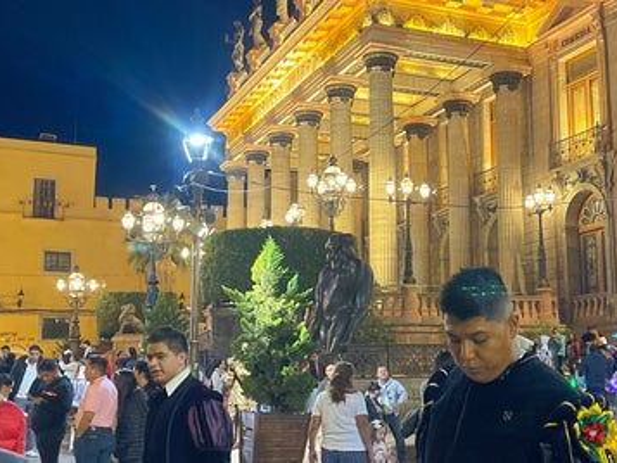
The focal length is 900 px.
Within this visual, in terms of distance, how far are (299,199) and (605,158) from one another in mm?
12979

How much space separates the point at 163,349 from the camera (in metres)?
5.24

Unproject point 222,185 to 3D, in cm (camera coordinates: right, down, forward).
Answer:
(-530, -284, 5680)

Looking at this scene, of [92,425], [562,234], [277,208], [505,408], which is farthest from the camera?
[277,208]

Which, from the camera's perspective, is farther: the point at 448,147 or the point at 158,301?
the point at 448,147

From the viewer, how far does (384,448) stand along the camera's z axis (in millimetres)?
10365

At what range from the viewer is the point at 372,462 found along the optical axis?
26.5 ft

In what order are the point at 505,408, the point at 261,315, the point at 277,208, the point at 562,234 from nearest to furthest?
1. the point at 505,408
2. the point at 261,315
3. the point at 562,234
4. the point at 277,208

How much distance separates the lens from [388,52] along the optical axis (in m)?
28.5

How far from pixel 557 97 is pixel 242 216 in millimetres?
21902

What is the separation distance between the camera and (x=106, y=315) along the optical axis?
38806 mm

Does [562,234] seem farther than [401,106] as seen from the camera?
No

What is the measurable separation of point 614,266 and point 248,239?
34.1 ft

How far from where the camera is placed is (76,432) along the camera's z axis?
856 cm

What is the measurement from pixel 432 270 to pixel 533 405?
110ft

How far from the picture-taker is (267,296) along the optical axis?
1477 centimetres

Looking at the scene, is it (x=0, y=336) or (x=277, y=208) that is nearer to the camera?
(x=277, y=208)

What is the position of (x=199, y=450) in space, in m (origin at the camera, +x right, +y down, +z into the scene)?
(-0.57, 1.16, 4.85)

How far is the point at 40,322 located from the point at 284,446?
4616cm

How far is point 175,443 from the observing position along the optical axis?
4.91 metres

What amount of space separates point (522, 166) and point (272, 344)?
62.1ft

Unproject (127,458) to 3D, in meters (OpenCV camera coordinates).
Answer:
(-1.55, 1.96, 7.96)

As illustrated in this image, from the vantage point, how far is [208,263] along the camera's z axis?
25.3 metres
